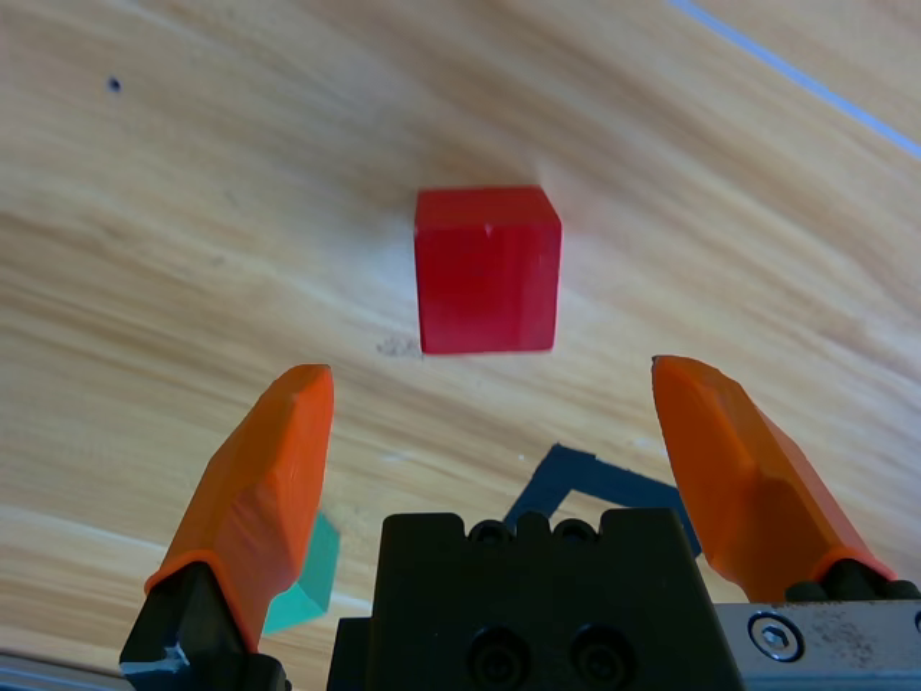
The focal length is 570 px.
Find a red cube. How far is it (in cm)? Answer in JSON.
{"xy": [487, 271], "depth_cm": 15.5}
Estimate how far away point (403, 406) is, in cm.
22.8
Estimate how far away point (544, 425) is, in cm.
23.5
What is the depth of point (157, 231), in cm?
18.8
